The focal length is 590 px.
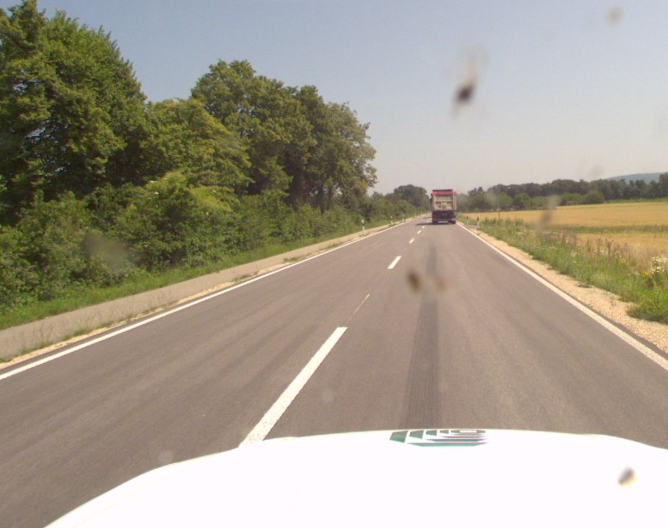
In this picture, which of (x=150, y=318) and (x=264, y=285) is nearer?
(x=150, y=318)

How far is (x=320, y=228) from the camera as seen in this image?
45.3m

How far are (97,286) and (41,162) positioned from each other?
28.3 feet

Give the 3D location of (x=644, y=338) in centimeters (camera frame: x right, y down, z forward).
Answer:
(355, 86, 633)

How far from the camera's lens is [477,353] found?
6.15 meters

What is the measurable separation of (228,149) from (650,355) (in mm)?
32869

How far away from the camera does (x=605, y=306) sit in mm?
8730

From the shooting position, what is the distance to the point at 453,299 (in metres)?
9.92

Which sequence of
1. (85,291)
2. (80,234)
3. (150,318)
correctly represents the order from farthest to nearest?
(80,234) > (85,291) > (150,318)

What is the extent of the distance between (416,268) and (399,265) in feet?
3.34

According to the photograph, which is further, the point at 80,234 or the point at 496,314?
the point at 80,234

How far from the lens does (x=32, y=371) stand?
277 inches

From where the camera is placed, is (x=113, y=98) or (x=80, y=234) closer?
(x=80, y=234)

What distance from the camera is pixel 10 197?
24.6 meters

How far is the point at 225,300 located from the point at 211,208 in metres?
12.1

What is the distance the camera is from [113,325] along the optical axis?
11044 mm

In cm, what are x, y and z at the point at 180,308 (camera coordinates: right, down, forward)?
(-261, 75, 1116)

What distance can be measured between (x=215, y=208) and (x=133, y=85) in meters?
8.34

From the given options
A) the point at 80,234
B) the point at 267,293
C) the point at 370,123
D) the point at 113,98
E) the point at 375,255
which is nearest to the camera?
the point at 267,293

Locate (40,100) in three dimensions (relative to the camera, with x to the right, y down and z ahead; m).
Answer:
(-10.07, -5.77, 22.23)

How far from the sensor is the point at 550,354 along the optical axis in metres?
6.02

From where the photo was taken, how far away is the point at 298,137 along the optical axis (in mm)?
43831

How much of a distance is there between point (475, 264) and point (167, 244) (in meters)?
10.5
